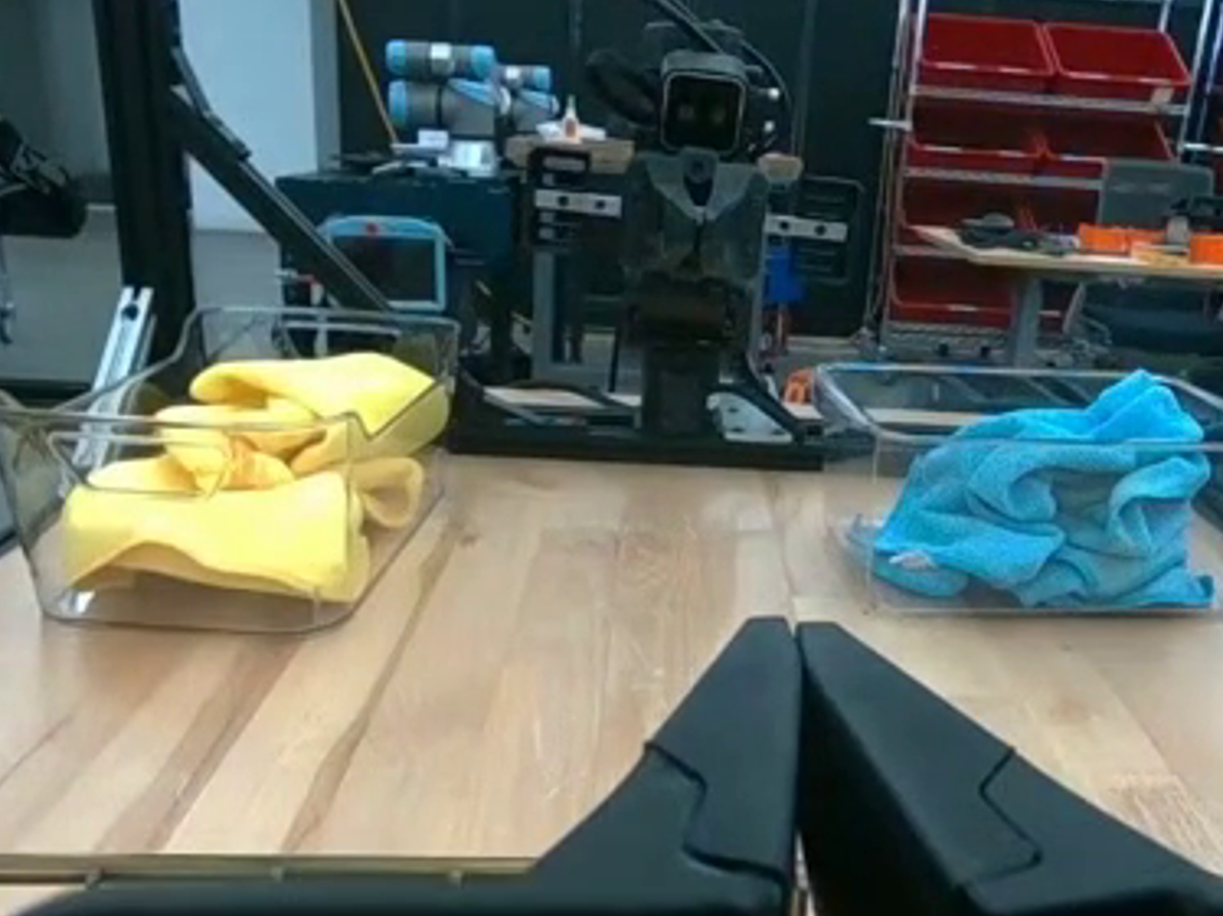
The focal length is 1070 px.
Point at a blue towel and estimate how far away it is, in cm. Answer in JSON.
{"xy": [1044, 505], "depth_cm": 55.1}
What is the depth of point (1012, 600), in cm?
55.2
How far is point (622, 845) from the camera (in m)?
0.062
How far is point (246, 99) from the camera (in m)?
4.001
